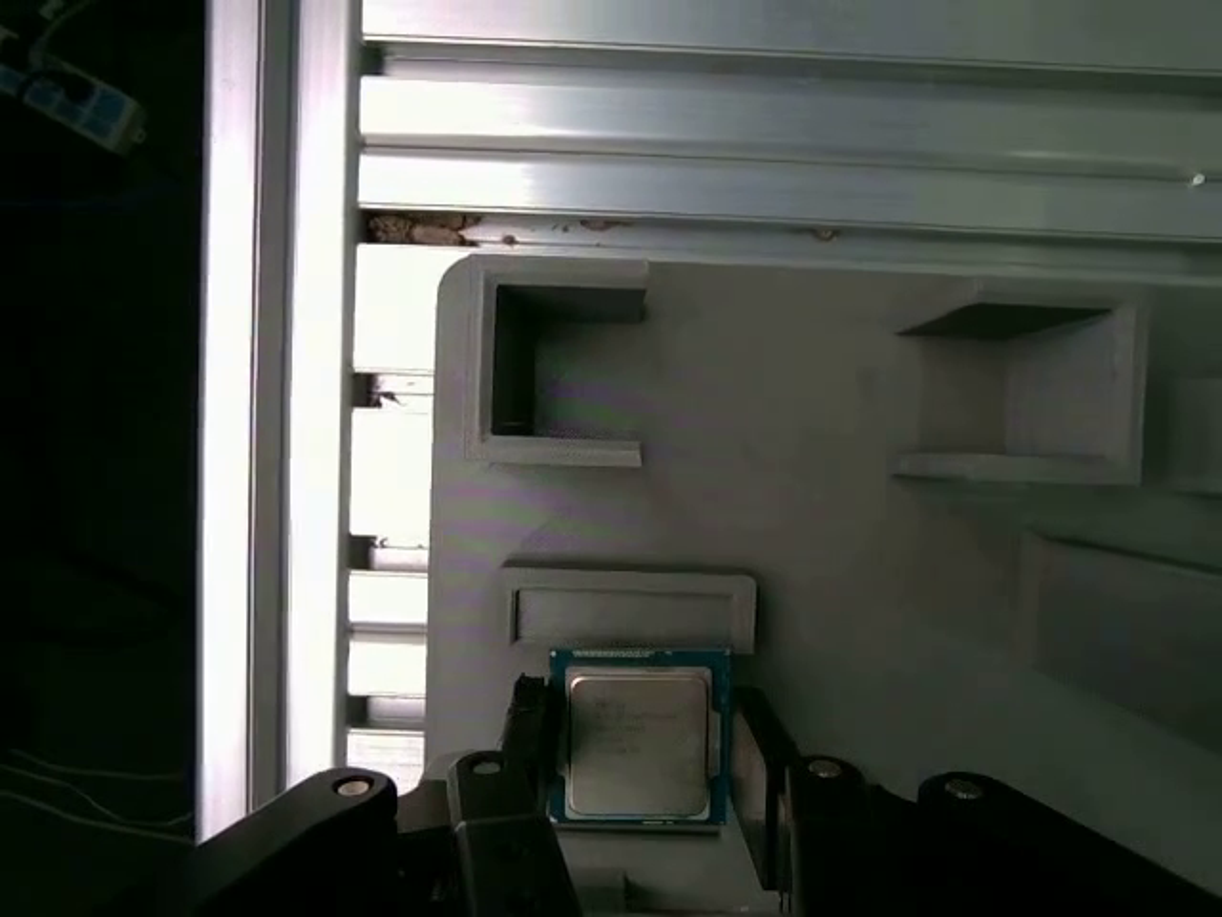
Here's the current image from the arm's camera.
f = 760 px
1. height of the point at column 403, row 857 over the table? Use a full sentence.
The point at column 403, row 857 is 8.7 cm above the table.
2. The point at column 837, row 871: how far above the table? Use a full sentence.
Measured up from the table, the point at column 837, row 871 is at 10.4 cm.
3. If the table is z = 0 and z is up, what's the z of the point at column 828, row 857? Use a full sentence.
Measured up from the table, the point at column 828, row 857 is at 10.1 cm.
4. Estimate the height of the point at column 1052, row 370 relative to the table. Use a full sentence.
Relative to the table, the height of the point at column 1052, row 370 is 2.6 cm.
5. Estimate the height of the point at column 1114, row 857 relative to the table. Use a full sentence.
Relative to the table, the height of the point at column 1114, row 857 is 10.2 cm.
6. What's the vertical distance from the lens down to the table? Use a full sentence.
The camera is 18.6 cm above the table.
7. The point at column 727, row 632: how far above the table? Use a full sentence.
Measured up from the table, the point at column 727, row 632 is at 1.8 cm.
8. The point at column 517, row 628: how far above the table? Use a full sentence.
Measured up from the table, the point at column 517, row 628 is at 1.7 cm.
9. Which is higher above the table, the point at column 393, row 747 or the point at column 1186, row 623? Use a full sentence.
The one that's higher is the point at column 1186, row 623.
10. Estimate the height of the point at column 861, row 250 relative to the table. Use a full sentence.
Measured up from the table, the point at column 861, row 250 is at 0.0 cm.
